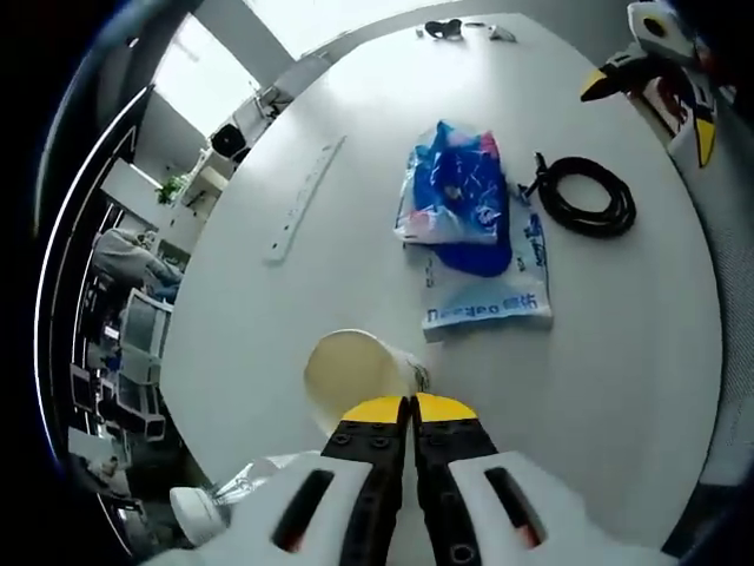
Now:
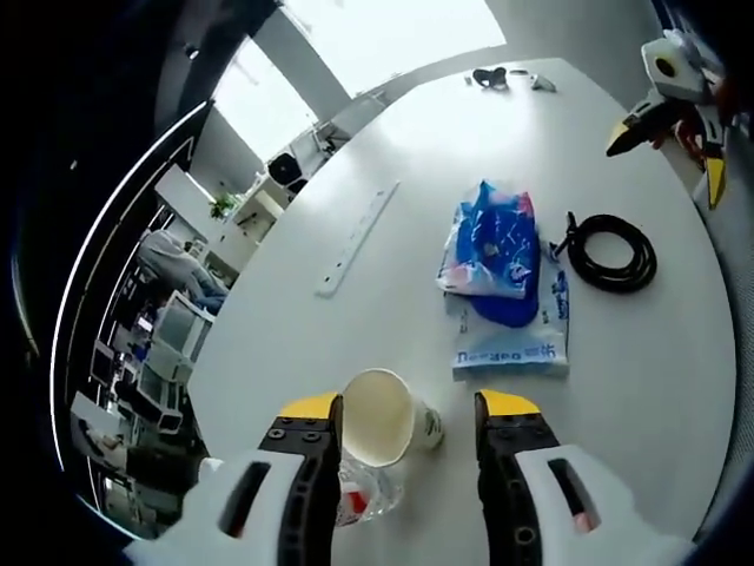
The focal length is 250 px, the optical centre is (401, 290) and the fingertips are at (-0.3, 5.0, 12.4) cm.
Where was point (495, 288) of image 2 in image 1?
[463, 234]
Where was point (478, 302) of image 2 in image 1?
[445, 251]
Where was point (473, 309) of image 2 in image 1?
[438, 259]
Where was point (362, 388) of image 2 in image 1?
[328, 352]
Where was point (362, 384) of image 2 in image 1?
[328, 348]
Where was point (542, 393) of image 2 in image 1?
[526, 346]
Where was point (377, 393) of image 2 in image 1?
[347, 354]
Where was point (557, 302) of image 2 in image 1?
[533, 247]
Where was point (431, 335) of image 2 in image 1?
[395, 291]
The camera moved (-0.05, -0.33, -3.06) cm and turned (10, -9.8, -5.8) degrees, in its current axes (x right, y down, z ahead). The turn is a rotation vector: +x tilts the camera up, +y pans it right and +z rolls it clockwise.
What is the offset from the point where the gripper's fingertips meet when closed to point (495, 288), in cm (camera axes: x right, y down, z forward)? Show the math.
Same point in image 1: (463, 234)
Lens distortion: too large to triangulate
Depth by eye ≈ 23.0 cm
Right of the camera ≈ 9.2 cm
Down from the camera ≈ -0.2 cm
Offset = (right, down, depth) - fingertips = (9.2, -0.2, 23.0) - (-0.3, 5.0, 12.4) = (9.5, -5.2, 10.6) cm
If I closed now, would that point be between the fingertips? no
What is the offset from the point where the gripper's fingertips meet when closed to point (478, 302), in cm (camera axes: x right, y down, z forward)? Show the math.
Same point in image 1: (445, 251)
Lens distortion: too large to triangulate
Depth by eye ≈ 24.7 cm
Right of the camera ≈ 8.0 cm
Down from the camera ≈ 1.2 cm
Offset = (right, down, depth) - fingertips = (8.0, 1.2, 24.7) - (-0.3, 5.0, 12.4) = (8.3, -3.8, 12.3) cm
If I closed now, would that point be between the fingertips? no
